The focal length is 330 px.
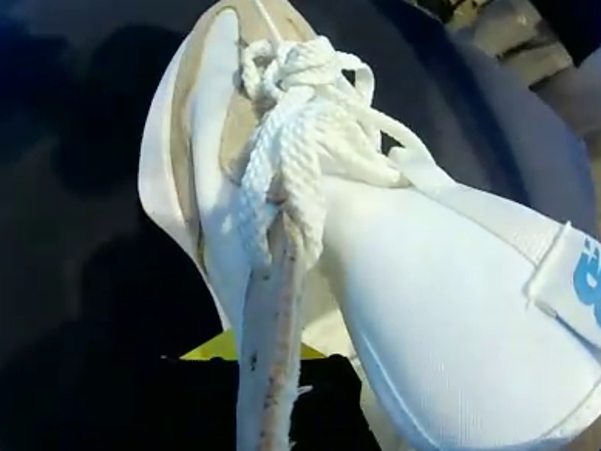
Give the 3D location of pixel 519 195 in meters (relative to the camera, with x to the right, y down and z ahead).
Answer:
(0.301, -0.033, 0.371)

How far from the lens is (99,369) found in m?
0.172

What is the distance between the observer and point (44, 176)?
0.594 ft

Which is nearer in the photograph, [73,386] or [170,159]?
[170,159]

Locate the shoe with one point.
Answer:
(414, 286)

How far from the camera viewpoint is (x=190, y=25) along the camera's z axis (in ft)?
0.820

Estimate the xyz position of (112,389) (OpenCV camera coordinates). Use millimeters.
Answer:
(-120, 114, 172)

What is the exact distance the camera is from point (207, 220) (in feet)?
0.355

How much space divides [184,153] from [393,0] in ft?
1.386

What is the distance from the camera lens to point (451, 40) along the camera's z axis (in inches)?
15.68

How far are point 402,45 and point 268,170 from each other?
0.359 metres

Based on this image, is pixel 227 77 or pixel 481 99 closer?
pixel 227 77

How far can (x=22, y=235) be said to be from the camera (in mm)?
168

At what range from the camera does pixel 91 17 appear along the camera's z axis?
215mm

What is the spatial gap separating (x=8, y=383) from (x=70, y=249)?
0.118 meters

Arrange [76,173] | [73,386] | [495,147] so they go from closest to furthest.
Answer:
[73,386] < [76,173] < [495,147]

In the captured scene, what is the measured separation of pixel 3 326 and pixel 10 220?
0.259 feet

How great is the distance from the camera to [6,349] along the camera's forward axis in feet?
0.480
